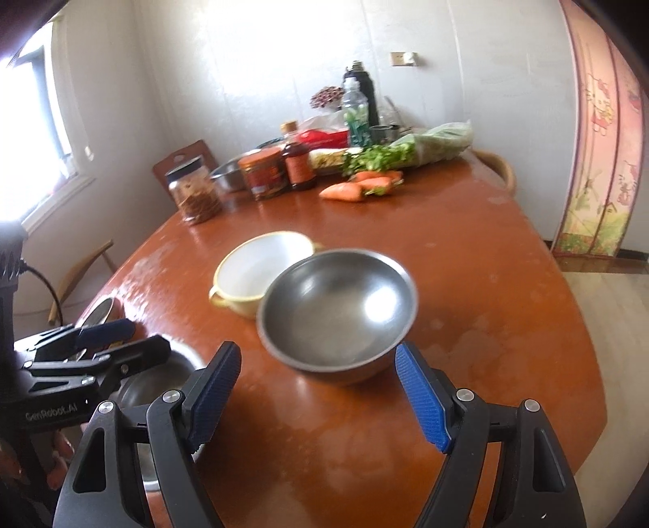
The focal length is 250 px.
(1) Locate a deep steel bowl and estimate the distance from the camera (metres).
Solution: column 337, row 315, 0.205 m
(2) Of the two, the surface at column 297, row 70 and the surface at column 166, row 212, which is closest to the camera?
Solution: the surface at column 297, row 70
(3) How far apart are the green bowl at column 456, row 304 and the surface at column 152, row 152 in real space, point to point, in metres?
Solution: I can't find the green bowl in this picture.
